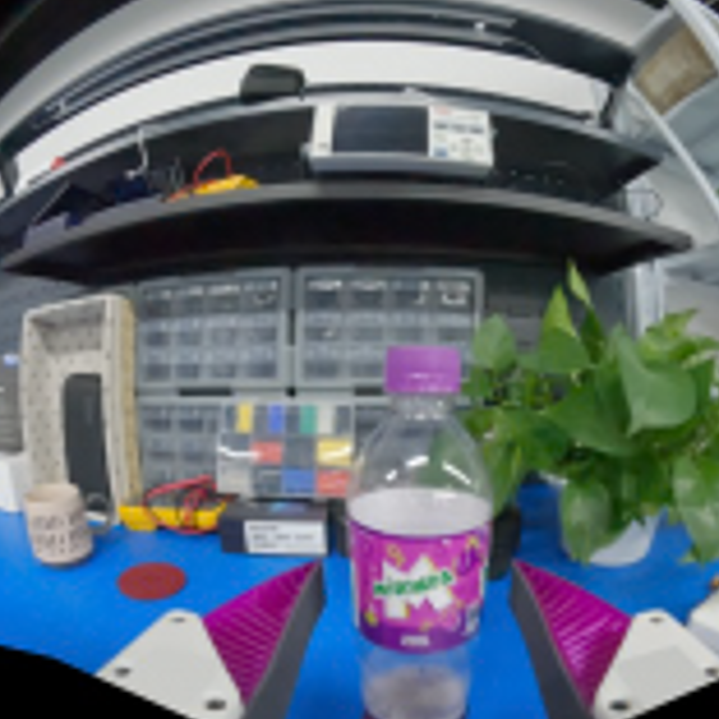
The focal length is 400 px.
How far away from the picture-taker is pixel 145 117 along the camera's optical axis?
776 millimetres

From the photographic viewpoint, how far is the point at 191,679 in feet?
0.20

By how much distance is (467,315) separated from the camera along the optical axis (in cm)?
57.7

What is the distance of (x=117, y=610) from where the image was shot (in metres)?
0.28

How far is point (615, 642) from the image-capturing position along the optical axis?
69 millimetres

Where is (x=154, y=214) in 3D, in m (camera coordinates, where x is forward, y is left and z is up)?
(0.466, 0.280, 0.201)

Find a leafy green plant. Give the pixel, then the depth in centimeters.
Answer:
(656, 412), 18.7 centimeters

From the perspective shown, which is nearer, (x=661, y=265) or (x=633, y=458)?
(x=633, y=458)

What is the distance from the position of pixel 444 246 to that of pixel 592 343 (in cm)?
33.1

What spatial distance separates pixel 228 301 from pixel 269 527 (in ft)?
1.10

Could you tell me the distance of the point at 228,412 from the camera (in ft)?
1.81

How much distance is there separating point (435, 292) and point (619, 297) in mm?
479

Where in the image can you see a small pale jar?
(62, 523)

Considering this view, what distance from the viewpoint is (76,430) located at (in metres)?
0.51

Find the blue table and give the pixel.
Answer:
(34, 596)

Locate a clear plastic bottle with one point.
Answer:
(417, 541)

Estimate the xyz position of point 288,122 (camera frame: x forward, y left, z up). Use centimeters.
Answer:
(59.9, 13.5, 41.2)

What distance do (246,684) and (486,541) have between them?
0.11 m

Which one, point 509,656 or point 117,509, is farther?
point 117,509

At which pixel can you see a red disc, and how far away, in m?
(154, 583), 0.353 m

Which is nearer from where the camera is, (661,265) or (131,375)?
(131,375)

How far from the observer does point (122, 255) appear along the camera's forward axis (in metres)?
0.65
